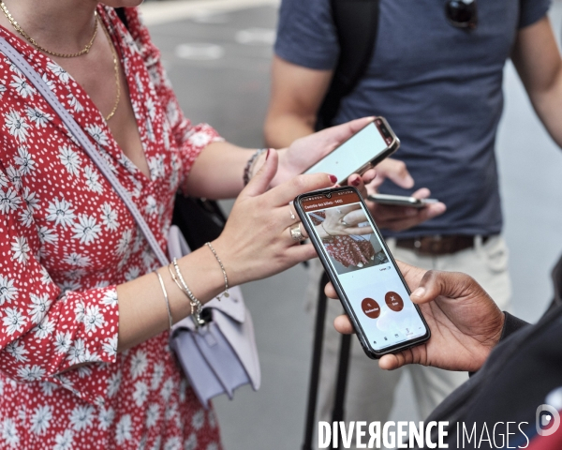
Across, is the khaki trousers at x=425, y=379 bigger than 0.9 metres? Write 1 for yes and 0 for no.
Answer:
0
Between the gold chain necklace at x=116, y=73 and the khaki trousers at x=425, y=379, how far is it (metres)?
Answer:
0.71 metres.
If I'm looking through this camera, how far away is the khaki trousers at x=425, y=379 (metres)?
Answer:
1.57 metres.
